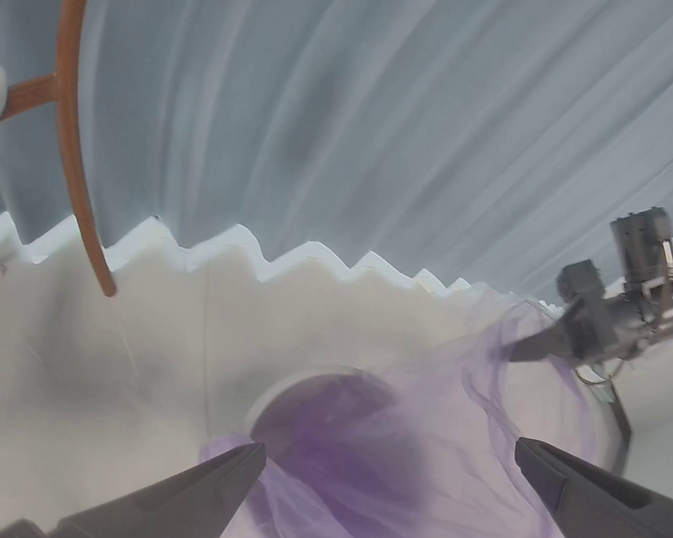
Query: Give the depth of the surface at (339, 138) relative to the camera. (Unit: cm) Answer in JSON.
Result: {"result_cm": 46.0}
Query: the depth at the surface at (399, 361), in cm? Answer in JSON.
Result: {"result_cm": 64.7}
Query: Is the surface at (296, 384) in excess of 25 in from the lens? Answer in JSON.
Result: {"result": false}
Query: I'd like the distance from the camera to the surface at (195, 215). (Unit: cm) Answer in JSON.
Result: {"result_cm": 49.6}
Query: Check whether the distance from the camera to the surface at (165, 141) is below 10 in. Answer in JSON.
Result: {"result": false}
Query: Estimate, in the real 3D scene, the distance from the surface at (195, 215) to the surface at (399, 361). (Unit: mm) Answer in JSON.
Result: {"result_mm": 572}
